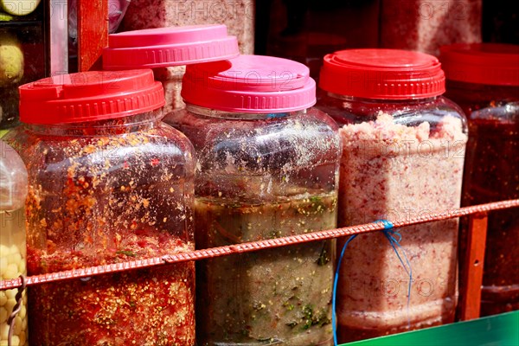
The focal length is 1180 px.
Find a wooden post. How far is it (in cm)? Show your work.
Pixel: (473, 267)
Opposite edges: (468, 319), (479, 214)
Span in the image = √((479 − 468)² + (319 − 214)²) = 106 px
Actual span ≈ 10.2 cm
Distance from the camera = focal length × actual span / span in the image = 1180 × 10.2 / 106 = 113.5 cm
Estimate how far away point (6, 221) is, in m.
0.933
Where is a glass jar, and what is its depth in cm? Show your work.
Pixel: (394, 187)
Opposite edges: (389, 49), (400, 329)
Span in the image = √((400 − 389)² + (329 − 49)²) = 280 px
Actual span ≈ 26.2 cm
Distance from the camera = focal length × actual span / span in the image = 1180 × 26.2 / 280 = 110.4 cm
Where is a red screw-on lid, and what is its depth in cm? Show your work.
Pixel: (90, 97)
Opposite edges: (21, 104), (161, 90)
Span in the image = √((161 − 21)² + (104 − 90)²) = 141 px
Actual span ≈ 11.4 cm
Distance from the camera = focal length × actual span / span in the image = 1180 × 11.4 / 141 = 95.4 cm
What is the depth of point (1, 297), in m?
0.943
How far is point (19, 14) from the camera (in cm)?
103.9
